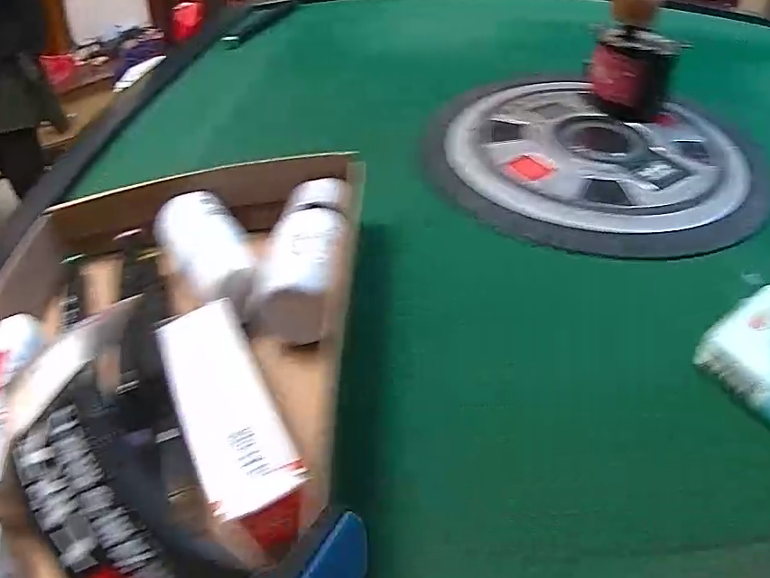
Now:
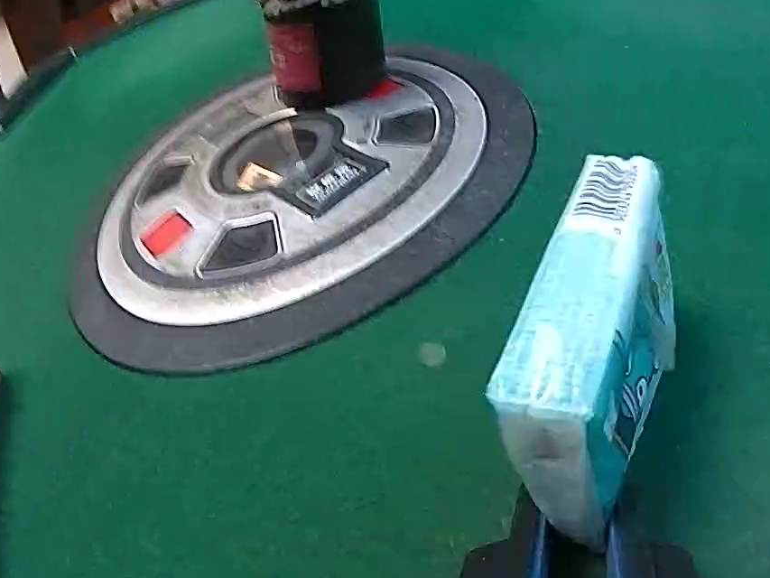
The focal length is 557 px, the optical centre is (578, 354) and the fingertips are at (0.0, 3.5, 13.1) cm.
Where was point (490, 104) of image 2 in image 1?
[744, 150]
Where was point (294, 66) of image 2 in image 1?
[625, 85]
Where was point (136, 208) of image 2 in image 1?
[488, 143]
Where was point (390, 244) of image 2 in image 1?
[711, 218]
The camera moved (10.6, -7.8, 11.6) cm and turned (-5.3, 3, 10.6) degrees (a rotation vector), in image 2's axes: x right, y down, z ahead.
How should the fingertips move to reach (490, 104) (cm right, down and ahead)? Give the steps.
Same point in image 1: (744, 150)
Lens distortion: too large to triangulate
Estimated depth ≈ 23.6 cm
Right of the camera ≈ -4.0 cm
Down from the camera ≈ -11.6 cm
From the fingertips = (right, down, depth) − fingertips = (-4.0, -11.6, 23.6) − (0.0, 3.5, 13.1) = (-4.0, -15.1, 10.5) cm
Would closing now pinch that exact spot? no
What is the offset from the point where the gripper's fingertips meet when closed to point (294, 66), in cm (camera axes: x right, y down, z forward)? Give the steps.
Same point in image 1: (625, 85)
Lens distortion: too large to triangulate
Estimated depth ≈ 21.1 cm
Right of the camera ≈ -13.3 cm
Down from the camera ≈ -13.6 cm
From the fingertips = (right, down, depth) − fingertips = (-13.3, -13.6, 21.1) − (0.0, 3.5, 13.1) = (-13.3, -17.1, 8.0) cm
Would closing now pinch that exact spot? no
